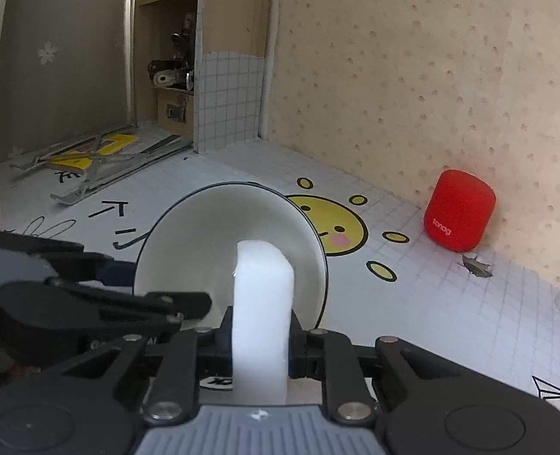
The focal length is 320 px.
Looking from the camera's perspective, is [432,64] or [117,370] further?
[432,64]

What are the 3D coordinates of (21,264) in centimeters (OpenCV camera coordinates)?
(-13.4, 1.8, 12.7)

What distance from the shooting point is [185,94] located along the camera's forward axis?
0.509 metres

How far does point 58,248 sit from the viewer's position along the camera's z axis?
17.4cm

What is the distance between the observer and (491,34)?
264 millimetres

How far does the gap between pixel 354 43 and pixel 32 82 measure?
1.696 ft

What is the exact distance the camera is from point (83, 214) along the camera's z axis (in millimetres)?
315

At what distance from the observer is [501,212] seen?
13.68 inches

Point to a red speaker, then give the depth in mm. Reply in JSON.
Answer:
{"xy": [459, 210], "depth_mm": 324}

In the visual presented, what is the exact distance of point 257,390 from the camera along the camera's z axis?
0.092 metres

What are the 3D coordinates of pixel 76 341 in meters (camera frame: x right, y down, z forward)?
(-0.077, 0.043, 0.099)

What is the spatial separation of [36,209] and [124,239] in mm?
154

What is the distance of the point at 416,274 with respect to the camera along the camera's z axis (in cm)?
30.4

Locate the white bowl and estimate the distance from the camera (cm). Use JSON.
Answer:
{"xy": [212, 234], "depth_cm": 17.8}

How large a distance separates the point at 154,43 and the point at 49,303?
1.966 feet

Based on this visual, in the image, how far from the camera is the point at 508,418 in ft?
0.145

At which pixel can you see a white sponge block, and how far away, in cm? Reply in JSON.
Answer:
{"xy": [262, 312], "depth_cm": 9.3}

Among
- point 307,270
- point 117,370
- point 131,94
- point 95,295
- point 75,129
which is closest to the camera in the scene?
point 117,370

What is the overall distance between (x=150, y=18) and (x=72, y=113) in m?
0.236

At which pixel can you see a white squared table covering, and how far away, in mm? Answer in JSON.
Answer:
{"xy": [450, 329], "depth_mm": 245}

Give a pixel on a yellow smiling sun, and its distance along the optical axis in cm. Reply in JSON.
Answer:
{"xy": [335, 227], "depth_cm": 35.5}

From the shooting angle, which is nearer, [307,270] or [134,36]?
[307,270]
